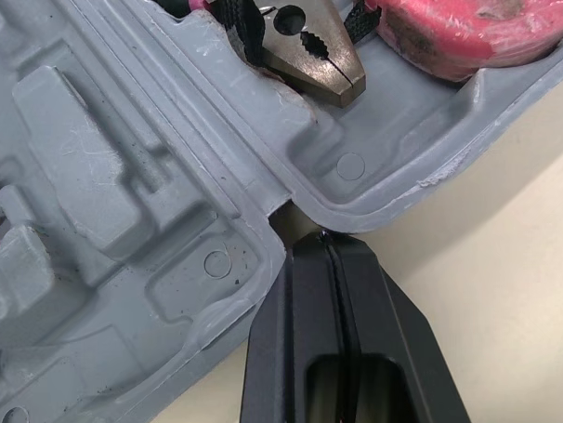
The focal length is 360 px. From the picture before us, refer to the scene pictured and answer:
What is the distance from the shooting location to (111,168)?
10.5 cm

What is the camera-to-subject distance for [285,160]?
97mm

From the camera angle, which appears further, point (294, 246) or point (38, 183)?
point (38, 183)

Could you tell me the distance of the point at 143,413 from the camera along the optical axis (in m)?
0.085

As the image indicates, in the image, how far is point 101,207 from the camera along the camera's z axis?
0.333ft

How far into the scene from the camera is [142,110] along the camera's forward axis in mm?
105

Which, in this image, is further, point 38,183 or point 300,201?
point 38,183

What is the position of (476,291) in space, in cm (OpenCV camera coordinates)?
(5.4, 2.2, 10.0)

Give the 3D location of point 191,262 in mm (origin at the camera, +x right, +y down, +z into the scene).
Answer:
(-25, 14, 104)

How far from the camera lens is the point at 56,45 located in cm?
12.1

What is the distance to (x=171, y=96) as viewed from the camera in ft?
0.339

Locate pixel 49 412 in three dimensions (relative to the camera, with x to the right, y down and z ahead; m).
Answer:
(-0.063, 0.055, 0.100)

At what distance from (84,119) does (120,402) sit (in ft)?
0.259

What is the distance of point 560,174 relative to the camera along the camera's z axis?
0.340 feet

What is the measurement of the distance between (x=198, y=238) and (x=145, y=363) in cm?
3.7

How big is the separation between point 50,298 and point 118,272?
0.057ft

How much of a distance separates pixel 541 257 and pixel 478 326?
1.04 inches

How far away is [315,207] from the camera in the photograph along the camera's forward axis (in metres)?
0.089

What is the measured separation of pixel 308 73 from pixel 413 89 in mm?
31

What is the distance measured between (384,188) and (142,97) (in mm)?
72
